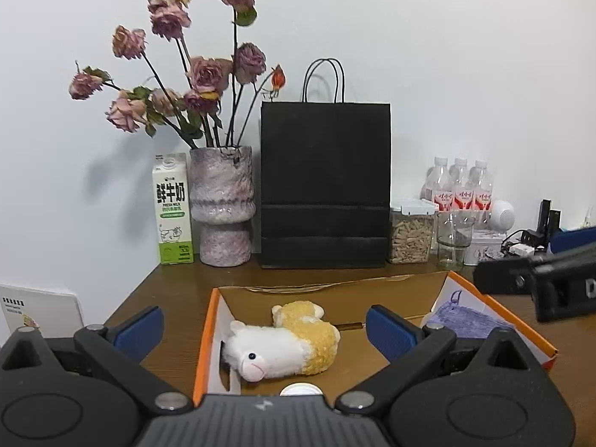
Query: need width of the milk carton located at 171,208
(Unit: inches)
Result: About 2.9 inches.
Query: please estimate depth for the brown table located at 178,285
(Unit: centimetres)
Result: It's 56.6 centimetres away.
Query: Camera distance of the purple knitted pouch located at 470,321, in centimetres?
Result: The purple knitted pouch located at 470,321 sits about 25.8 centimetres away.
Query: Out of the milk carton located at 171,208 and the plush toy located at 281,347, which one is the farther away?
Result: The more distant is the milk carton.
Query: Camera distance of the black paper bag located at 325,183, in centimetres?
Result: Depth: 59.7 centimetres.
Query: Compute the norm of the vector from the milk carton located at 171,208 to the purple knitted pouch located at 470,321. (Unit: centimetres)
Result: My estimate is 56.6 centimetres.
